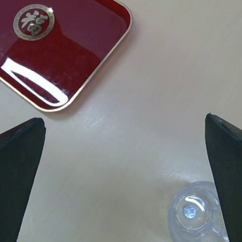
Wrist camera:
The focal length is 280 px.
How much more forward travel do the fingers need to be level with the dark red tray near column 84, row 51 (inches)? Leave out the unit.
7.2
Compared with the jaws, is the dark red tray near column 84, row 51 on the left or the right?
left
